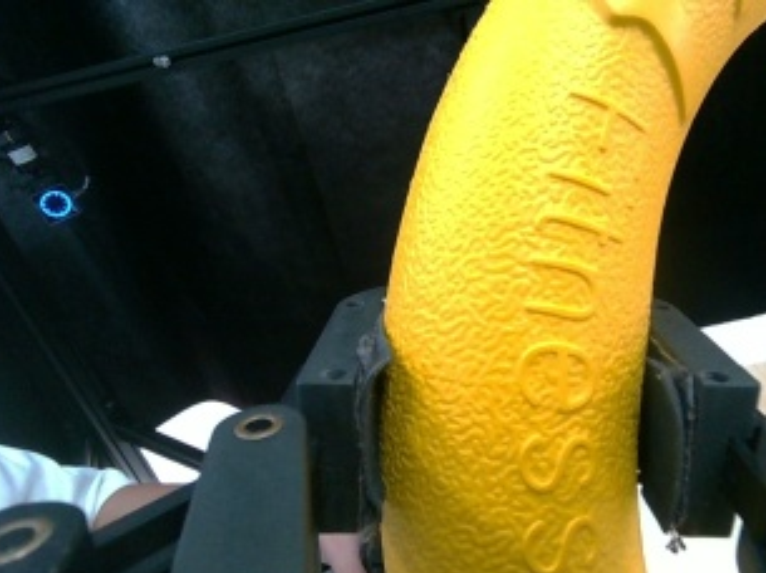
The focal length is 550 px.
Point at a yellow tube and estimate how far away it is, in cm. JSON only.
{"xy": [521, 287], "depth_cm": 7.4}
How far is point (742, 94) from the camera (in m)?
1.180
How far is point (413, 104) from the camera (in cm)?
109.6
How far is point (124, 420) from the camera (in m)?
1.349
